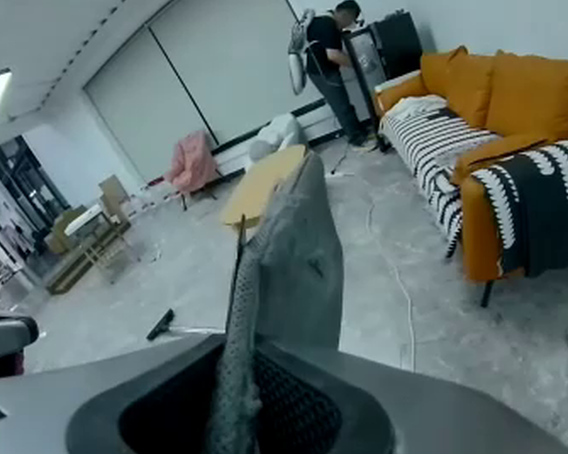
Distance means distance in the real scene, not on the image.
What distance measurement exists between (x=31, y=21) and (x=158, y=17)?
5.459 feet

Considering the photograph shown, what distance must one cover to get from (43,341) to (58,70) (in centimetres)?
385.3

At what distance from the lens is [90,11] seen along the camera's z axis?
6.218 feet

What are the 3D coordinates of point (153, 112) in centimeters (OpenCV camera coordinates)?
(-195.6, -177.4, 335.3)

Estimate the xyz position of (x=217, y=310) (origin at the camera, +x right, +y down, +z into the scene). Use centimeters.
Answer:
(-39.5, 52.4, 150.6)

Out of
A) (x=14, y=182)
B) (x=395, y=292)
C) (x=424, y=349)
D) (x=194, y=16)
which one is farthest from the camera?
(x=14, y=182)

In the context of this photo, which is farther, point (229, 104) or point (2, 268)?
point (2, 268)

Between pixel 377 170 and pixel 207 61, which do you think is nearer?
pixel 377 170

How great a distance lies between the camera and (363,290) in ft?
4.011

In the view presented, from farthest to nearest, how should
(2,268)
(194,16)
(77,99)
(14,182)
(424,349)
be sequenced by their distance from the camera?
(14,182)
(2,268)
(77,99)
(194,16)
(424,349)

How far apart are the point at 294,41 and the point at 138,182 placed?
350.1 cm

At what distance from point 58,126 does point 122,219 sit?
2324 millimetres

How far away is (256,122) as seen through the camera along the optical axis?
3.313 metres

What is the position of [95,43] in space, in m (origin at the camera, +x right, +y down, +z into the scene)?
(-2.604, -2.692, 2.524)

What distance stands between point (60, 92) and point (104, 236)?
2702 mm

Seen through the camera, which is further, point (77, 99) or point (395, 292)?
point (77, 99)

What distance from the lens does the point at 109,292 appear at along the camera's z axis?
2.295 metres

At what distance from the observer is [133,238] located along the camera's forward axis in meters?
3.463

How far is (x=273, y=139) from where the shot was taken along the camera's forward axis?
9.099 ft

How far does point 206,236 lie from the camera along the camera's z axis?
8.082ft

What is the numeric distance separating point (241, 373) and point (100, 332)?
2.416 metres

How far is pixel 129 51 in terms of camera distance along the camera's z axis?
2.792 meters

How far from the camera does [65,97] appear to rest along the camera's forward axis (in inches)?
122.11
